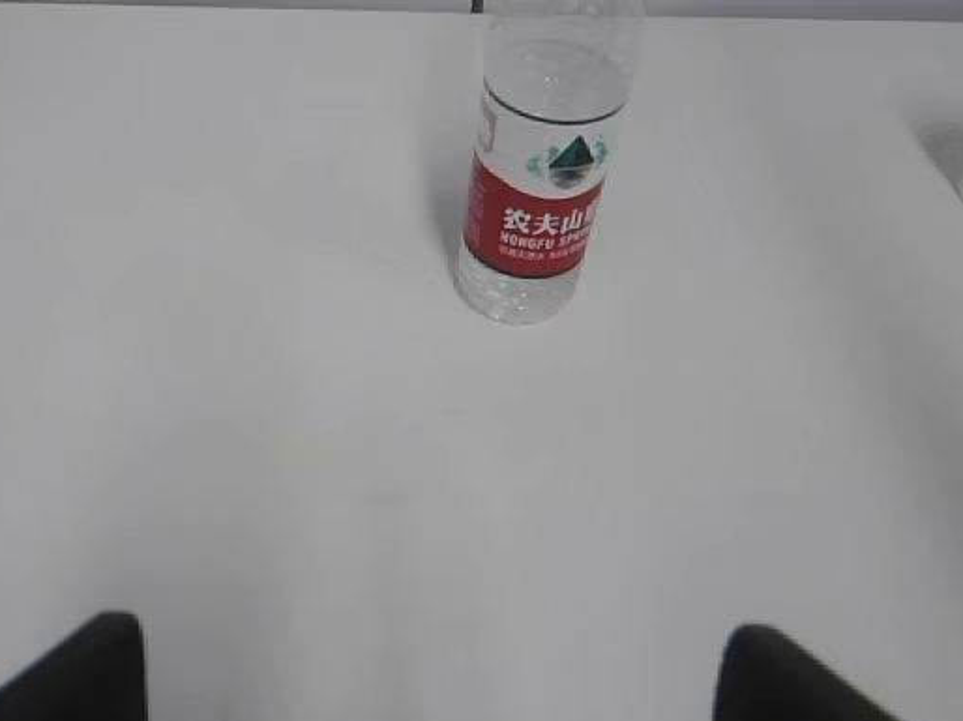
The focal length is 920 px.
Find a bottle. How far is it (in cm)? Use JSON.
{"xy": [559, 55], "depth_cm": 36.5}
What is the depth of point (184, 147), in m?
0.548
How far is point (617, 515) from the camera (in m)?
0.399
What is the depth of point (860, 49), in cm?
66.4
